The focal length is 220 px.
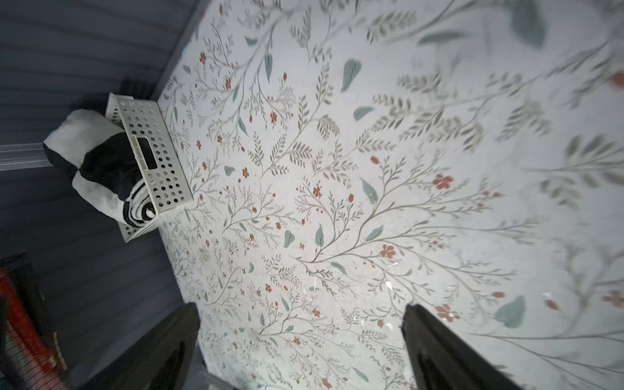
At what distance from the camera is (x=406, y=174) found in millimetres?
218

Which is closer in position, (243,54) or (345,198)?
(345,198)

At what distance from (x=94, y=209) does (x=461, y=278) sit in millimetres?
850

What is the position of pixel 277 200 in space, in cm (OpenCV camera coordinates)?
(-4.2, 1.2, 34.3)

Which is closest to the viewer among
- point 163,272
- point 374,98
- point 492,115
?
point 492,115

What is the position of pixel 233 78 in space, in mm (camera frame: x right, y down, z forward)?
(-112, -165, 342)

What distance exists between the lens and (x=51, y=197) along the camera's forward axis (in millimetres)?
562

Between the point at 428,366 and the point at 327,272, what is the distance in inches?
9.25

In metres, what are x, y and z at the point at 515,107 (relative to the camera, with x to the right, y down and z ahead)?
(0.157, -0.059, 0.162)

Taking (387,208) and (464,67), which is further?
(387,208)

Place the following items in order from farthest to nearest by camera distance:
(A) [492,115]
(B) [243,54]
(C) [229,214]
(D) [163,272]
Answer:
(D) [163,272] > (C) [229,214] > (B) [243,54] > (A) [492,115]

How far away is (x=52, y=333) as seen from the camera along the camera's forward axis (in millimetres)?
519

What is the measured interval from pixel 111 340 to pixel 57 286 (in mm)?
190

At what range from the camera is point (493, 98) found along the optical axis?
0.551 feet

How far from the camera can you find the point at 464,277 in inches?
8.17

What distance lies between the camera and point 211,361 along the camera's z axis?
67.0cm

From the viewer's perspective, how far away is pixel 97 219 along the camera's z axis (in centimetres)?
62.0

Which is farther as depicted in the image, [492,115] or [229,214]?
[229,214]

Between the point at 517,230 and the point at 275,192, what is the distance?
0.901ft

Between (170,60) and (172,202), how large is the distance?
0.878ft

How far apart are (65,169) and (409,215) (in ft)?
2.087

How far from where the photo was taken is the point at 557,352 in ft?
0.594

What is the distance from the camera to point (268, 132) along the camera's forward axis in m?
0.321
